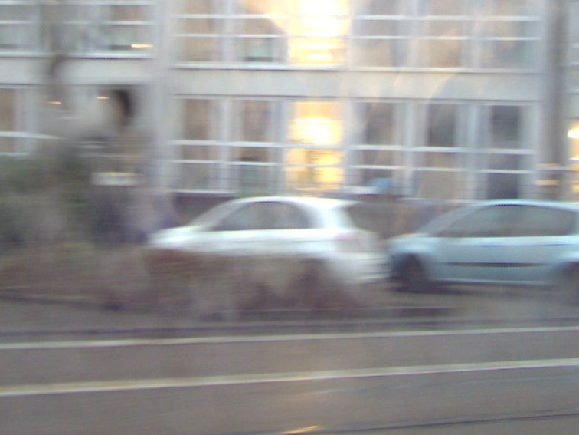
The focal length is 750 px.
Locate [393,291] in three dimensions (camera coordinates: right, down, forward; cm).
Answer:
(157, 108, 1183)

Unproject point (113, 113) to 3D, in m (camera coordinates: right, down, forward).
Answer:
(-7.58, -4.29, 31.76)

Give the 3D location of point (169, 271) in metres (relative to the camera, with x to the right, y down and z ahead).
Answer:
(-1.53, 0.66, 9.44)

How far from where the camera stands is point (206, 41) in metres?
27.4

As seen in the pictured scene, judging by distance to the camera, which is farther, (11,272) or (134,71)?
(134,71)

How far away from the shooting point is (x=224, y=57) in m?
22.7

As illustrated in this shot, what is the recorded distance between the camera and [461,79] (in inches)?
882

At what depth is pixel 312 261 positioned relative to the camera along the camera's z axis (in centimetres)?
987

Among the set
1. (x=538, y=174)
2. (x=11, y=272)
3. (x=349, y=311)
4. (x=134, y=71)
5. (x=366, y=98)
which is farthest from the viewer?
(x=366, y=98)

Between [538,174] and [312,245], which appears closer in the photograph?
[312,245]

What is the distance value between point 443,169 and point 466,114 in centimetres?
168

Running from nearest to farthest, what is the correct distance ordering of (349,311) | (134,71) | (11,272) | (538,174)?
1. (349,311)
2. (11,272)
3. (134,71)
4. (538,174)

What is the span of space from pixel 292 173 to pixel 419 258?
1024cm

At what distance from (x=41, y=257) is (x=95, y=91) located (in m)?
11.6

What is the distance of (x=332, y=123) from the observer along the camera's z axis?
74.2ft

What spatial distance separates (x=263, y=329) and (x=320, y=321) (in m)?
0.78

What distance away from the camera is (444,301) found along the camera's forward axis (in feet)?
33.3

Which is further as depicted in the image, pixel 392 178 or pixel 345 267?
pixel 392 178

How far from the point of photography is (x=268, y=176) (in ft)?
74.9

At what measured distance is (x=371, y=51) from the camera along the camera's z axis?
2672 cm

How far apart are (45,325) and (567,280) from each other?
8.05 meters

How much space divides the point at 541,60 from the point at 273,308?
16.0m

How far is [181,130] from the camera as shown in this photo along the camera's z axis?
2298 cm
